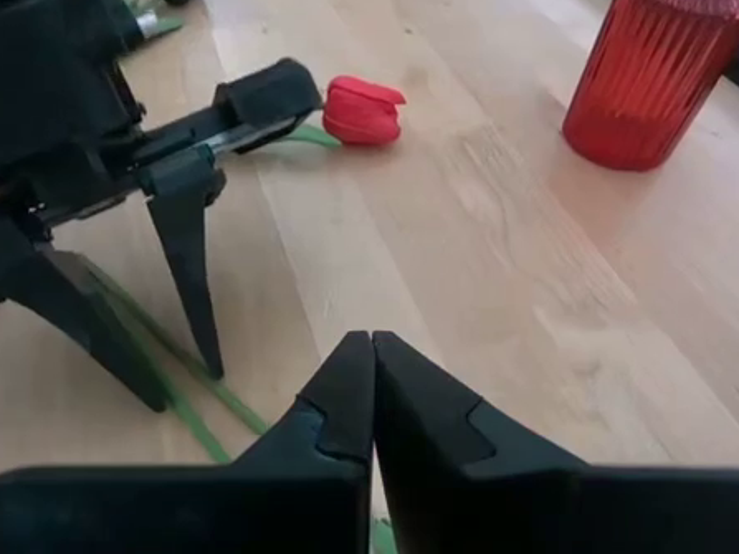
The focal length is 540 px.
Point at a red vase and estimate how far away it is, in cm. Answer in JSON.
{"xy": [690, 0], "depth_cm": 21.9}
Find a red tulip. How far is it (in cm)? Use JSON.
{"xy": [359, 106], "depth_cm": 28.5}
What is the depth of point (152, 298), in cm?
24.0
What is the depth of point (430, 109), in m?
0.322
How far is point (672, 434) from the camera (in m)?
0.196
